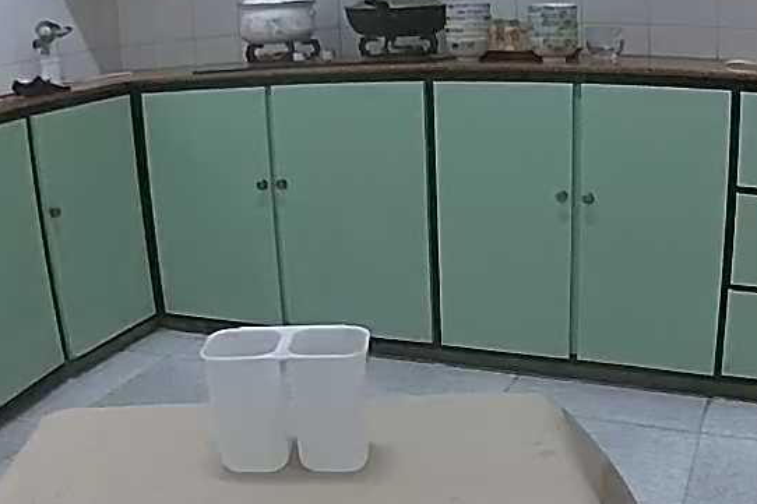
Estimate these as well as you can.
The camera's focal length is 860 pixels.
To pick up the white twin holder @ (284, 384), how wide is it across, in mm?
143 millimeters.
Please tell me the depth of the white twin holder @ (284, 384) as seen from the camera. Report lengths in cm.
76.9 centimeters.
